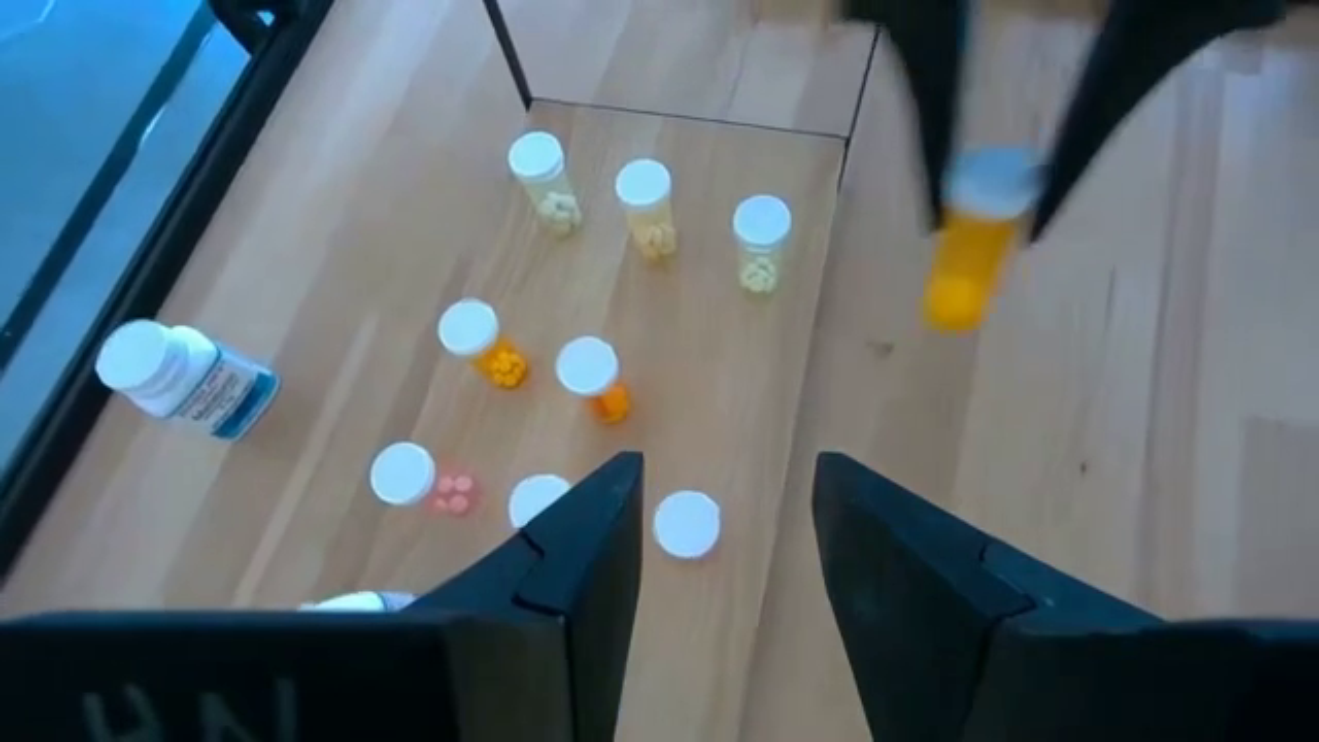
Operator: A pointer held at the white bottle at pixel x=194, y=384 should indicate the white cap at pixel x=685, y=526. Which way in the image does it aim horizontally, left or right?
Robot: right
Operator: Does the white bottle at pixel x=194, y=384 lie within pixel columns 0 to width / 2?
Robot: yes
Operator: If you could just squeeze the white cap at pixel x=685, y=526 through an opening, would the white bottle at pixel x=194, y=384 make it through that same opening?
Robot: no
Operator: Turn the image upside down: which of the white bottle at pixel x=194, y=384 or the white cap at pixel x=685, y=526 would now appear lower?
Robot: the white bottle
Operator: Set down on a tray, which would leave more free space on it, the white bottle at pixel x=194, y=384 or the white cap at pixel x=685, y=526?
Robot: the white cap
